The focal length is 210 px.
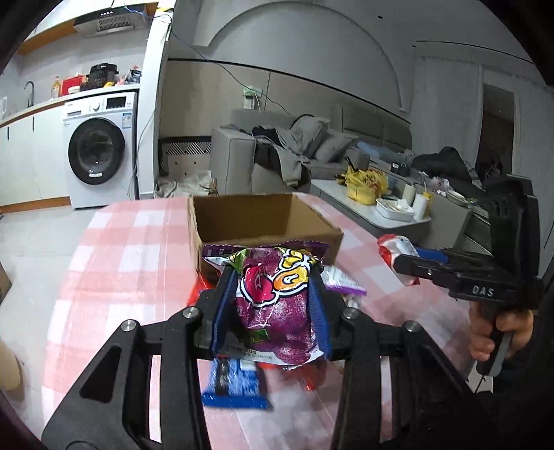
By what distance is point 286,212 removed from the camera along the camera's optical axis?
523mm

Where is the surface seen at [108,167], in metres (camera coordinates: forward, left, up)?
(1.424, 1.413, 0.435)

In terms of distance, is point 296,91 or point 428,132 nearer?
point 296,91

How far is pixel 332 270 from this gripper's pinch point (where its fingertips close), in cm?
25.5

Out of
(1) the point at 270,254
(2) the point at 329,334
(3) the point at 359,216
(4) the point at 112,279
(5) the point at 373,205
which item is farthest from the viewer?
(5) the point at 373,205

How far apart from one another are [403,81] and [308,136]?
10.531 ft

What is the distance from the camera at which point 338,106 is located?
9.726 ft

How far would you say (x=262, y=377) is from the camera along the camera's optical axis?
8.60 inches

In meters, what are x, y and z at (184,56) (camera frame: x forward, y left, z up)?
(1.945, 1.078, 2.000)

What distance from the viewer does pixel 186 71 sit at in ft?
6.734

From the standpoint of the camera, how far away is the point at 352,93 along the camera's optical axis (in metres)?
2.994

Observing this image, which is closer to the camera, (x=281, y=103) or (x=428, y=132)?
(x=281, y=103)

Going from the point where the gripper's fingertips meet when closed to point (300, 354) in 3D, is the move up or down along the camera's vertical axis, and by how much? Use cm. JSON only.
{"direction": "down", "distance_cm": 3.2}

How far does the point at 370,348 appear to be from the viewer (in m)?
0.055

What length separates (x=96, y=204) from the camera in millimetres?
1554

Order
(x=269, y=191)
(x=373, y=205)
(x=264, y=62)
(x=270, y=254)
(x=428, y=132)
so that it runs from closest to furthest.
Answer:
1. (x=270, y=254)
2. (x=373, y=205)
3. (x=269, y=191)
4. (x=264, y=62)
5. (x=428, y=132)

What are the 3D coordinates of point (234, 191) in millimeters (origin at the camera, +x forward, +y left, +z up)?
(1739, 300, 210)

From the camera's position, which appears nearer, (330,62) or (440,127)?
(330,62)

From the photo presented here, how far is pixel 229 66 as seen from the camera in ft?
7.299

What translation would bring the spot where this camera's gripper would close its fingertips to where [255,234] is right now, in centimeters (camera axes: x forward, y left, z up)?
(38.3, 3.7, -0.7)

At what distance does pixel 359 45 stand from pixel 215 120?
9.498 ft

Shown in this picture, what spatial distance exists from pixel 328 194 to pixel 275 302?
127.1cm

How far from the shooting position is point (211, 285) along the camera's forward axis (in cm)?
27.4

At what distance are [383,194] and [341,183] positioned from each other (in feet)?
1.143

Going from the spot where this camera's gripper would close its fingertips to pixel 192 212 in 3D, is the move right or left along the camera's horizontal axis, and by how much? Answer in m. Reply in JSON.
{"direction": "left", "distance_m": 0.133}

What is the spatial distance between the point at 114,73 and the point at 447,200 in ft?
11.606

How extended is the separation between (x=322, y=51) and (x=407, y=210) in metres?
2.893
